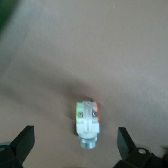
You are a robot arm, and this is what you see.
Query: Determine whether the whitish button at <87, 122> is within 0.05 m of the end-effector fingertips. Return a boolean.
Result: True
